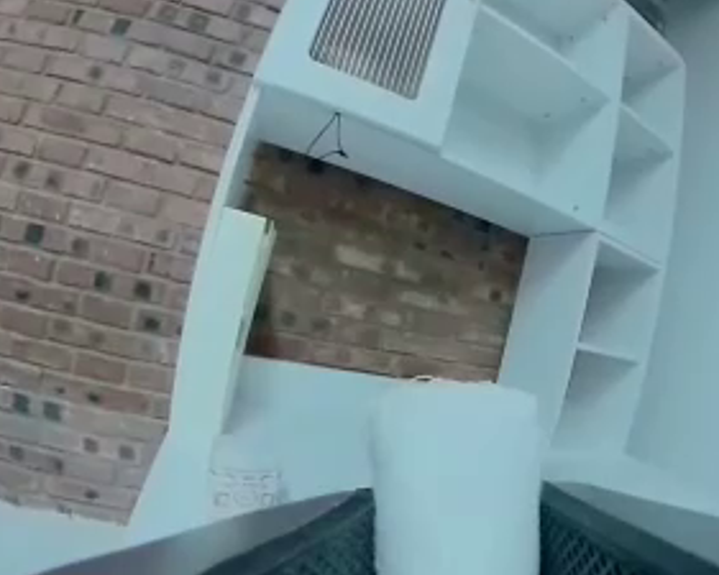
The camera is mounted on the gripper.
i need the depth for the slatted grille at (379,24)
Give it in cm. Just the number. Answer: 55.7
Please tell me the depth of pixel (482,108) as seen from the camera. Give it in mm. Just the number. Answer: 869
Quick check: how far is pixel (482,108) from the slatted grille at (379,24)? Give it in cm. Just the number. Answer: 41.2
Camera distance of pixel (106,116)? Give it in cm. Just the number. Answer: 72.3
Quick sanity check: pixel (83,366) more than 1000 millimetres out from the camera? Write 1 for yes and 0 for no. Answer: 0
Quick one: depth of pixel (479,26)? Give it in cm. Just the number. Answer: 65.2
